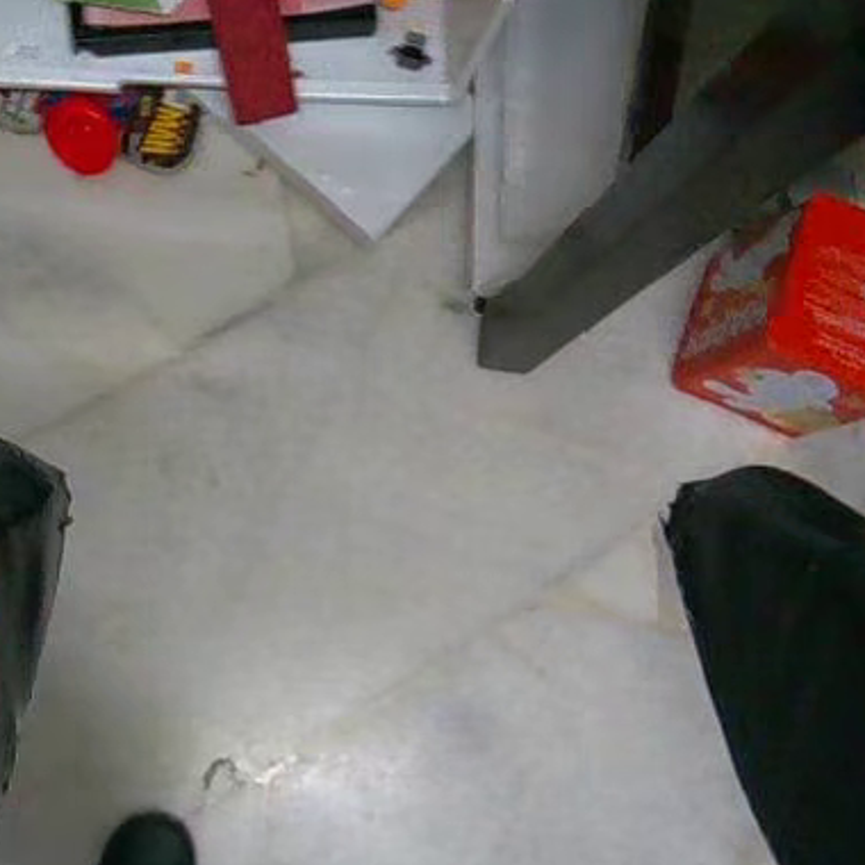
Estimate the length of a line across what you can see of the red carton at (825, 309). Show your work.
Physical size ≈ 17.1 cm
Endpoints: (781, 431), (862, 209)
Size in the image = sqrt((862 - 781)^2 + (431 - 209)^2) = 236 px
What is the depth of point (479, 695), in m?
0.67
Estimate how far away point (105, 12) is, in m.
0.63
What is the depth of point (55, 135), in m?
0.66
